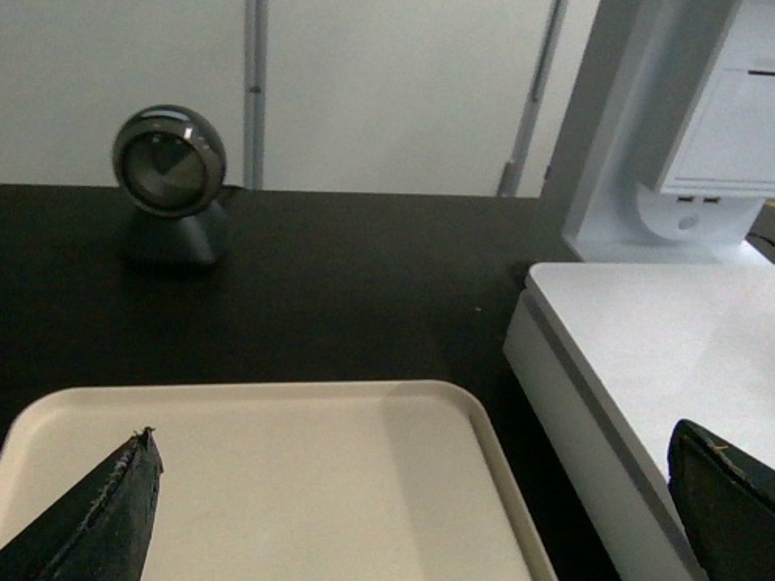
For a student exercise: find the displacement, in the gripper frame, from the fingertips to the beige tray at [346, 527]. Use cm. Left: 1.4cm, down: 22.2cm, forward: 17.1cm
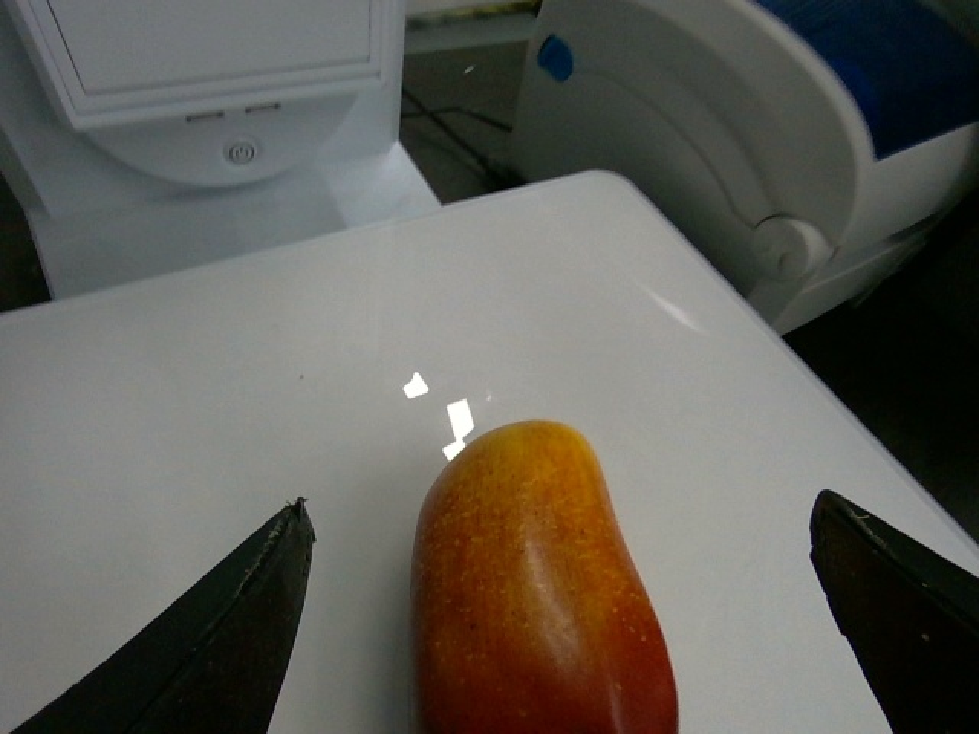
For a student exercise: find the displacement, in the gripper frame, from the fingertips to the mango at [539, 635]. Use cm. Left: 0.1cm, down: 4.3cm, forward: 1.0cm
